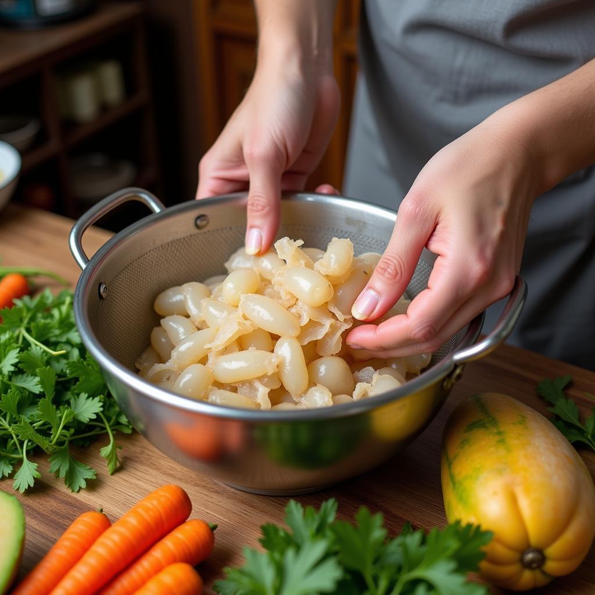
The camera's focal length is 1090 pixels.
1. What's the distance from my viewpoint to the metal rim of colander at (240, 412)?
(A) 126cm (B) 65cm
(B)
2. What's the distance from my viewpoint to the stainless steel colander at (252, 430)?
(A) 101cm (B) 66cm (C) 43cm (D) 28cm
(B)
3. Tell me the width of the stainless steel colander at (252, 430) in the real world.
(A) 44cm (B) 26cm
(B)
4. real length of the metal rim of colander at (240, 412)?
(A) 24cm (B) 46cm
(A)
